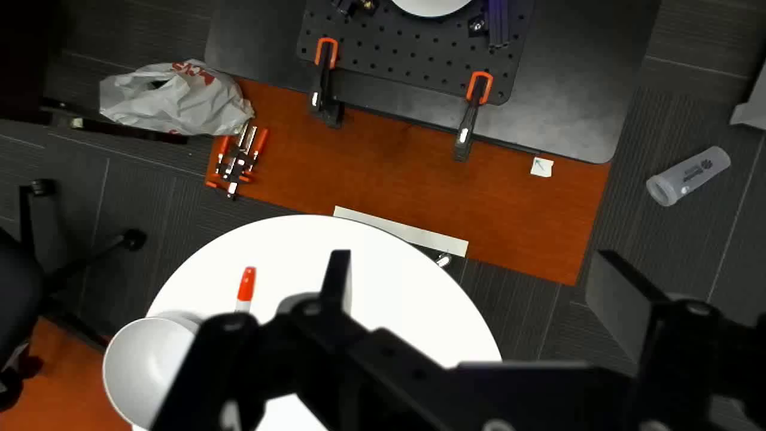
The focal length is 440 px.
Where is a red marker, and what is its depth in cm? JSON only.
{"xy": [248, 276], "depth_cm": 67.5}
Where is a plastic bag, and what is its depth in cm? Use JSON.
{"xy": [176, 97], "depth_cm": 141.2}
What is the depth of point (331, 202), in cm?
160.7
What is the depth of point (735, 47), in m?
1.409
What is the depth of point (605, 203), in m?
1.498
